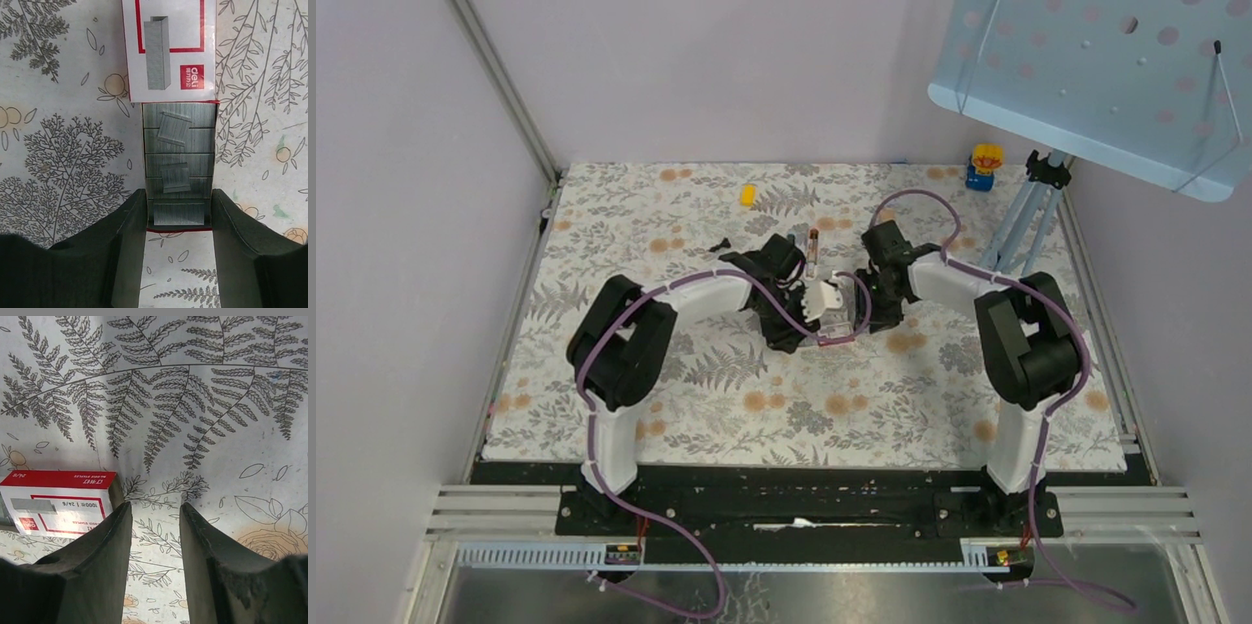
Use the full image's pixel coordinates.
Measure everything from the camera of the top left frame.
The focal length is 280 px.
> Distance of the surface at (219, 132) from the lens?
about 13.9 cm
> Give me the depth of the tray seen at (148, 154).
about 13.2 cm
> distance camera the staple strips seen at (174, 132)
about 12.7 cm
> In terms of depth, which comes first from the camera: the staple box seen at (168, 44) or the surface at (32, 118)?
the staple box seen at (168, 44)
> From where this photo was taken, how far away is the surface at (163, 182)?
about 13.5 cm
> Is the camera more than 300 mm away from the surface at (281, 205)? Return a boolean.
false
